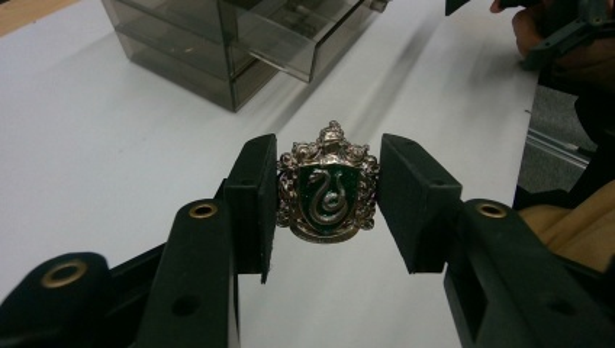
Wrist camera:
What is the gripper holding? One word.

Badge

From this vantage point, how far off is the crest-shaped metal badge at [325, 189]?

Its depth is about 91 mm.

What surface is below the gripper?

A white tabletop

Checking: how far is pixel [406, 67] from my camera right now?

Looks like 349 mm.

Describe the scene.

A black two-jaw gripper holds an ornate metal crest with a green shield and a silver snake over a white table. Behind it is a translucent smoky-grey drawer unit with a drawer pulled open. At the right edge, part of a person's hand is visible near a dark object.

At what distance from the camera does pixel [195, 42] appear?

The camera is 245 mm from pixel [195, 42].

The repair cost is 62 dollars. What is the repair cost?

The repair cost is 62 dollars.

